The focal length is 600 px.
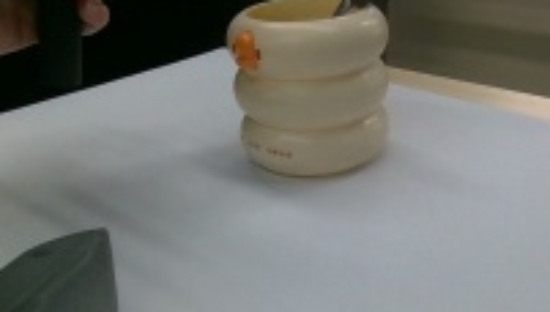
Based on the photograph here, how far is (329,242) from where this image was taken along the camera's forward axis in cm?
31.4

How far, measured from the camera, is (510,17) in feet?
5.00

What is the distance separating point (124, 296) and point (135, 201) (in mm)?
102

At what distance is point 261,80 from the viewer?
368 millimetres

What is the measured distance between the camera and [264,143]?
38.6cm

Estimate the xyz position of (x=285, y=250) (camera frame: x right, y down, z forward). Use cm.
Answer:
(0.6, 5.0, 31.2)

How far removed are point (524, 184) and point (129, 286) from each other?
0.23 metres

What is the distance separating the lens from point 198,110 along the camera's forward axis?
20.86 inches

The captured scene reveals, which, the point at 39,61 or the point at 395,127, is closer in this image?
the point at 39,61

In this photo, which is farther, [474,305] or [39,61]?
[39,61]

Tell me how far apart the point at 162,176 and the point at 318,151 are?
11.3 centimetres

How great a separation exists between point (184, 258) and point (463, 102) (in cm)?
27.8

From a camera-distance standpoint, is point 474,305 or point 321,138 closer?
point 474,305

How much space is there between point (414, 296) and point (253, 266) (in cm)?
8.4

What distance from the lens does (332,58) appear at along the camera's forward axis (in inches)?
13.76

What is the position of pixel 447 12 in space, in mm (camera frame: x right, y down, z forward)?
(481, -397, 1647)

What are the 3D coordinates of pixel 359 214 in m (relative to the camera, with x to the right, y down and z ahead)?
(0.049, 0.034, 0.336)

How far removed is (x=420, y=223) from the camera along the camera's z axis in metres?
0.32

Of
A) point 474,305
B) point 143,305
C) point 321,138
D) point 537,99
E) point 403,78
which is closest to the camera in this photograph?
point 474,305

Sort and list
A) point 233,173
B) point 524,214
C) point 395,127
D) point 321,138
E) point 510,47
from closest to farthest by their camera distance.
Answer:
point 524,214
point 321,138
point 233,173
point 395,127
point 510,47

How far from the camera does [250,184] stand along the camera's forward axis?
1.276 ft

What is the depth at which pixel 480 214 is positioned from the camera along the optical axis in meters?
0.32

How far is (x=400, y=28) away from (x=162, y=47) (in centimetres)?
93.7
